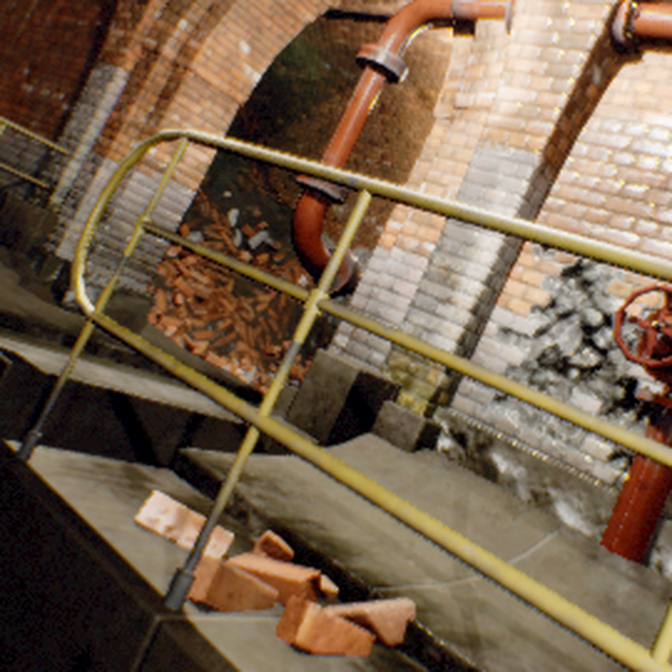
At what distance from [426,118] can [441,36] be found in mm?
2212

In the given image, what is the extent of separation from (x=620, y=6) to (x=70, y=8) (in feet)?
24.1

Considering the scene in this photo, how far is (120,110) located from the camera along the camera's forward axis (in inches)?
310

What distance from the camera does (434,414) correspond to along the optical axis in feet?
14.9

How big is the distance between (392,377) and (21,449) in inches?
86.7

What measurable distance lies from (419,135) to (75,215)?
18.7 feet

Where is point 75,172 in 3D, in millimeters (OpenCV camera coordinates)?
(-2443, -1620, 8030)

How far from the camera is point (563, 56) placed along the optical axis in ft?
14.6

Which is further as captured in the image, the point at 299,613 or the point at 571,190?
the point at 571,190

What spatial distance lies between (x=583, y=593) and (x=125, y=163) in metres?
2.56

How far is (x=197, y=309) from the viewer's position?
34.3 ft

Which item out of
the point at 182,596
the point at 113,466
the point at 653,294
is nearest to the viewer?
the point at 182,596

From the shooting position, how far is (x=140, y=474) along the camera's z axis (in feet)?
11.4

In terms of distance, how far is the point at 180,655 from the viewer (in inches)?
86.0

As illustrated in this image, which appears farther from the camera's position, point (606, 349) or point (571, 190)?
point (571, 190)

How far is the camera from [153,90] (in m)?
7.78

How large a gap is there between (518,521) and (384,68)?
334cm

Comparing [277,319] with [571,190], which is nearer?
[571,190]

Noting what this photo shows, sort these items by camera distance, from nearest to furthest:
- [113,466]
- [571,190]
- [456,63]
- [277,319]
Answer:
[113,466] → [571,190] → [456,63] → [277,319]

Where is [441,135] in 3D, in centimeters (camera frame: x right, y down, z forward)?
(75, -139, 533)

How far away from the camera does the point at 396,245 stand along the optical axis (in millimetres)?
5098

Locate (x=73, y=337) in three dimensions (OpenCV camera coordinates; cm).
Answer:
(-209, -4, 697)

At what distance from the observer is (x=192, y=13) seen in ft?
25.1
